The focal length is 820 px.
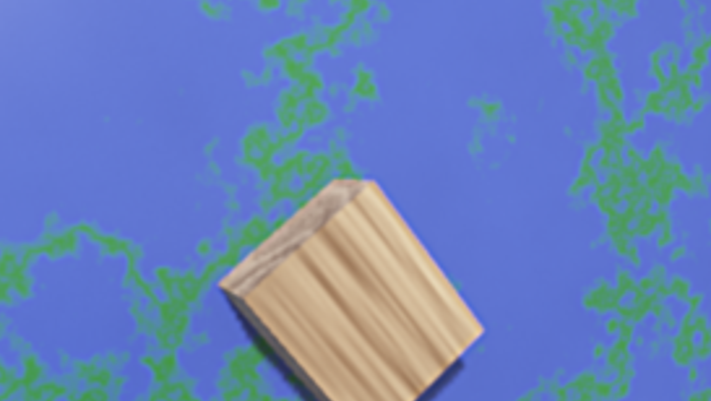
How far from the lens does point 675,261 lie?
238 mm

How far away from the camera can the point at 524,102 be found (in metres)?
0.214

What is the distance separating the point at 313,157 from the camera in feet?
0.630

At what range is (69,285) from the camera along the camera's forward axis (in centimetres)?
17.1

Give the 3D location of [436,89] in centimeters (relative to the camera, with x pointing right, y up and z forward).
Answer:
(2.0, 2.8, 20.4)

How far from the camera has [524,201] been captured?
21.5cm

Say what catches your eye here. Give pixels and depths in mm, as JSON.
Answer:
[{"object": "block", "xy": [352, 305], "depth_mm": 172}]

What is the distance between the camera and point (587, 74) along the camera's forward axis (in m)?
0.222

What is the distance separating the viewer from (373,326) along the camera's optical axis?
0.573 ft

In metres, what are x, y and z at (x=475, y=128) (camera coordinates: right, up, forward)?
(0.030, 0.019, 0.209)

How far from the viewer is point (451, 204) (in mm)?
207
